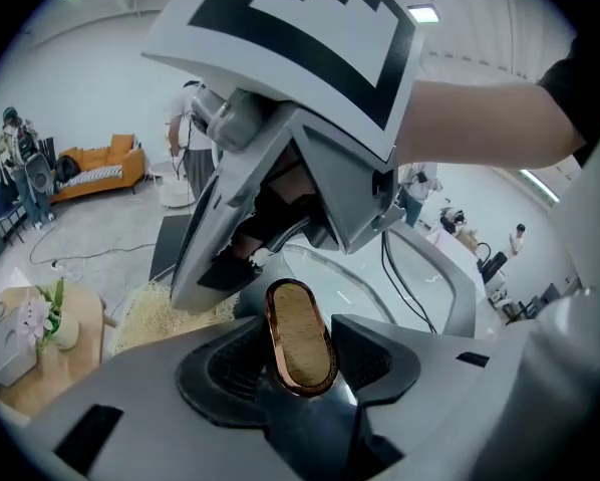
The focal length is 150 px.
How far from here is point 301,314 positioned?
0.072m

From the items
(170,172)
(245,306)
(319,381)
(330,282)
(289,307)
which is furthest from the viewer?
(170,172)

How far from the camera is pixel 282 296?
78 mm

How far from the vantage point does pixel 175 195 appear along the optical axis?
1.318 m

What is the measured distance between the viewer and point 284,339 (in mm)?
60

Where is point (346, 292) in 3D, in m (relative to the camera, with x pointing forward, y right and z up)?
(0.204, 0.066, -0.074)

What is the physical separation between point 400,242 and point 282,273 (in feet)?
1.422

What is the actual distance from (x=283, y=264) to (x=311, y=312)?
0.142 metres

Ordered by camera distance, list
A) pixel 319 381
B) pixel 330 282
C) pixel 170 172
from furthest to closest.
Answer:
pixel 170 172 → pixel 330 282 → pixel 319 381

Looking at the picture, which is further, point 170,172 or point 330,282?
point 170,172

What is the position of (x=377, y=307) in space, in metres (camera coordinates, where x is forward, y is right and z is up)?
(0.190, 0.109, -0.094)

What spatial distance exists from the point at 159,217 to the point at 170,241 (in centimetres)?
165.5

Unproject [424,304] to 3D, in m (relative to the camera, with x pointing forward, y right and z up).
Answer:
(0.246, 0.255, -0.130)

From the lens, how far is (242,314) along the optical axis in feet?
0.466

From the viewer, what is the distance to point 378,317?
0.179m

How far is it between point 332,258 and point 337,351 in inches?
8.78

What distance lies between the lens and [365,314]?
0.594 ft

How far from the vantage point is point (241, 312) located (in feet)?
0.469

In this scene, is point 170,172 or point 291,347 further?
point 170,172

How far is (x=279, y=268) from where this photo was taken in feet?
0.671

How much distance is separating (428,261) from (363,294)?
14.48 inches

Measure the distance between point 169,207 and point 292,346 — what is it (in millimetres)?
2041

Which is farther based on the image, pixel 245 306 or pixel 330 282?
pixel 330 282
